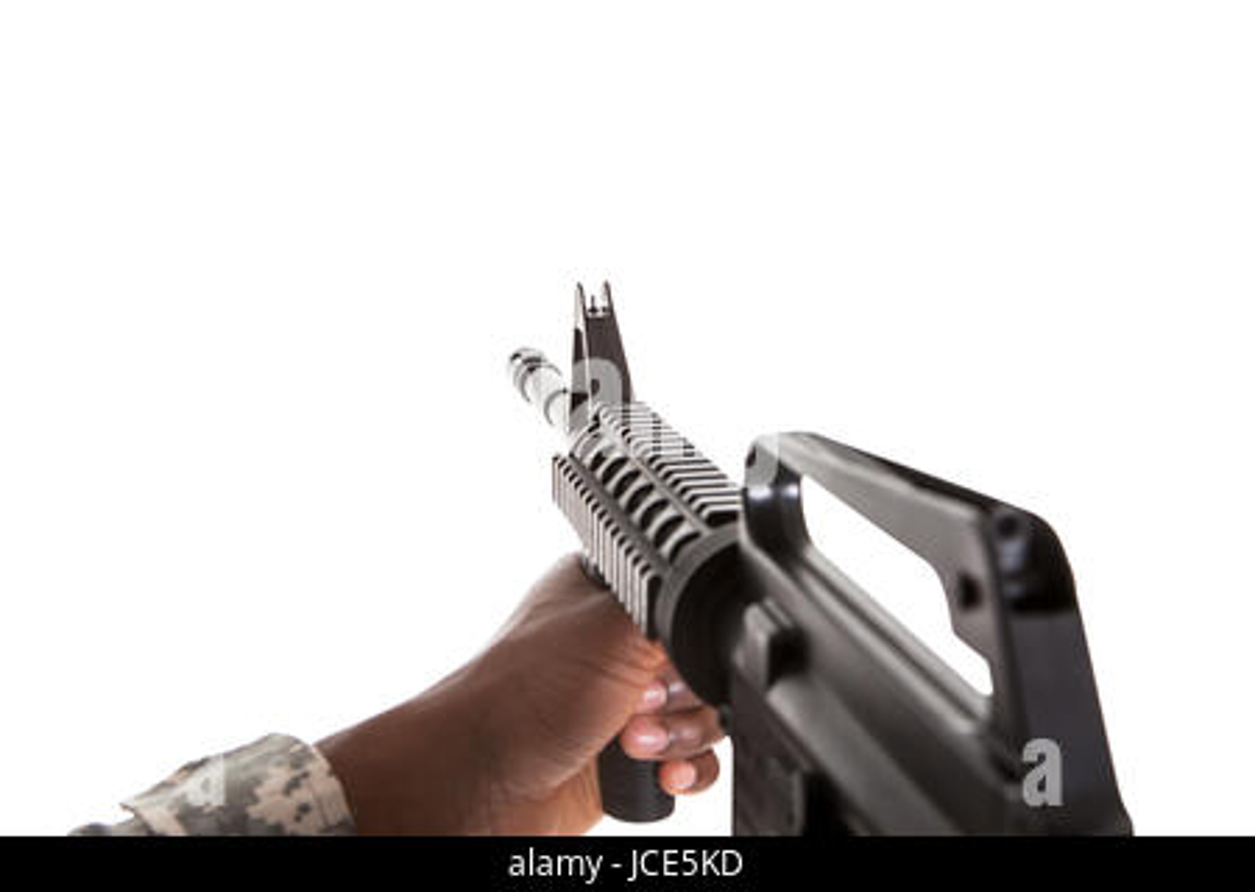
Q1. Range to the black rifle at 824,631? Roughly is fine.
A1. 28 in from the camera.

